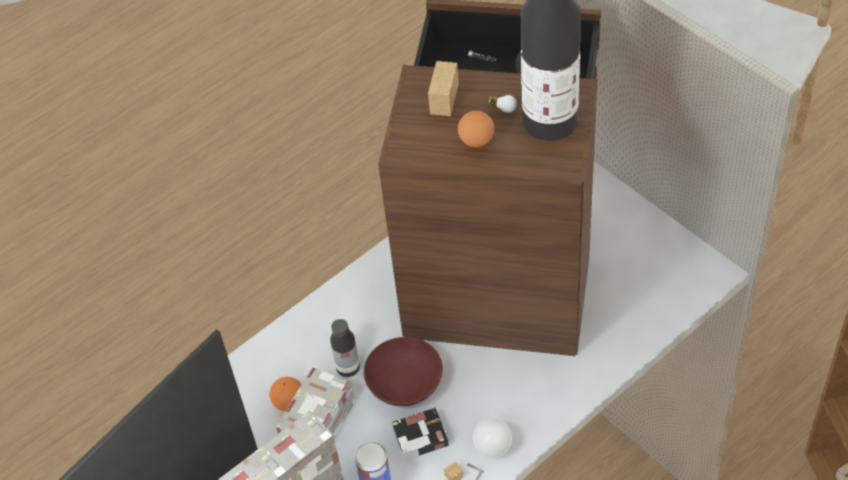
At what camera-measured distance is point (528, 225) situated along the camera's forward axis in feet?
7.349

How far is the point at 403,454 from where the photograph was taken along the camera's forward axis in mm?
2400

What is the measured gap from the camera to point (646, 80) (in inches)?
98.24

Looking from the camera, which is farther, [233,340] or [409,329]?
[233,340]

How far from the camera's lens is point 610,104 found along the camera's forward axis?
8.634 feet

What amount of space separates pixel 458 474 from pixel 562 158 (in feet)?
1.903

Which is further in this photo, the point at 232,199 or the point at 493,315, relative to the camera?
the point at 232,199

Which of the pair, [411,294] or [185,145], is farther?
[185,145]

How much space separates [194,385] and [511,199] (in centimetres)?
56.8

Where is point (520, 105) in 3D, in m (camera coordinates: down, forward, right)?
(-0.217, 2.245, 0.155)

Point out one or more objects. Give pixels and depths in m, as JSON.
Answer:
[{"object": "box", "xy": [443, 88], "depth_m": 2.210}]

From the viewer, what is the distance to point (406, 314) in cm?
250.3

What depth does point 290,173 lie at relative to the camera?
13.281 ft

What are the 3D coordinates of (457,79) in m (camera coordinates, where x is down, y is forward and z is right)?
(-0.261, 2.266, 0.054)

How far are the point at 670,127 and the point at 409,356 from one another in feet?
2.063

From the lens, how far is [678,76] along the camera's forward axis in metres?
2.414

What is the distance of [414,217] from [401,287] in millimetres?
205

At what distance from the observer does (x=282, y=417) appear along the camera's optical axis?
2.397 metres
